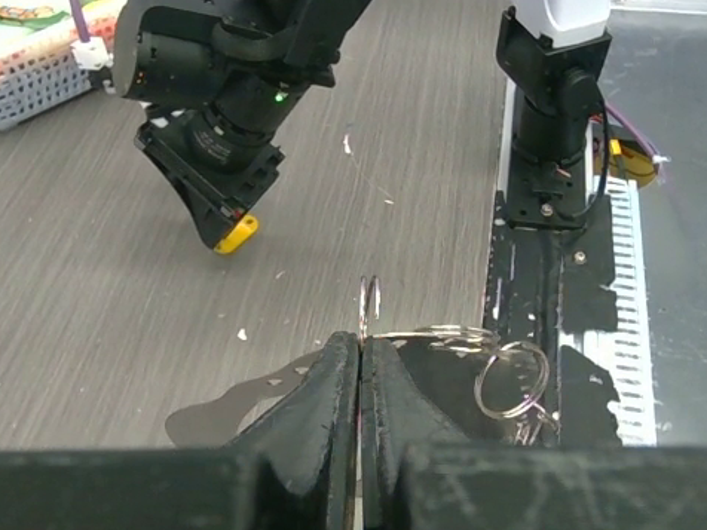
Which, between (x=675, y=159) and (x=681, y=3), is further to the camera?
(x=681, y=3)

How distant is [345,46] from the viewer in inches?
29.61

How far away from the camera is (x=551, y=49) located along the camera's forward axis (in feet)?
1.593

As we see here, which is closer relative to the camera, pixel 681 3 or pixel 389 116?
pixel 389 116

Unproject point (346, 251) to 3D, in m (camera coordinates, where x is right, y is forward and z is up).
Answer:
(-0.005, 0.570, 0.012)

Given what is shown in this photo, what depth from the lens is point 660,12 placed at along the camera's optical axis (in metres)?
0.749

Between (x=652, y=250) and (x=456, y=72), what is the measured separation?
29.7 cm

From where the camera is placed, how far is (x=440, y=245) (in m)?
0.565

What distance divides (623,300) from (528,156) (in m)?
0.163

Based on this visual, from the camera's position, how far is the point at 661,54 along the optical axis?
70.2cm

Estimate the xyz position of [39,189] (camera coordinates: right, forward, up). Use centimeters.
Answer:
(-31.4, 64.6, 7.6)

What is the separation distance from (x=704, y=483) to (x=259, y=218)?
0.579 m

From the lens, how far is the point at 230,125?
1.438 ft

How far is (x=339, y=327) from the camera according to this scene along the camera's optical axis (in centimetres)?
52.4

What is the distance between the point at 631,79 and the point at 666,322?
1.009 ft

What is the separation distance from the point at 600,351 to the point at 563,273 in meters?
0.075

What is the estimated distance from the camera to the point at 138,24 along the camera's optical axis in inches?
14.08

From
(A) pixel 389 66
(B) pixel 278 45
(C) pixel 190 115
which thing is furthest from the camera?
(A) pixel 389 66

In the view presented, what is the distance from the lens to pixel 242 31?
1.239 ft

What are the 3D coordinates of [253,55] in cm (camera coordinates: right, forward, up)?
(-6.0, 38.6, 12.5)

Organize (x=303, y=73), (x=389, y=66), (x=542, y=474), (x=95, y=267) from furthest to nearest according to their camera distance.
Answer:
1. (x=389, y=66)
2. (x=95, y=267)
3. (x=303, y=73)
4. (x=542, y=474)

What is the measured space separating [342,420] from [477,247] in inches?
19.02

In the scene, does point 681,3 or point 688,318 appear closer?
point 688,318
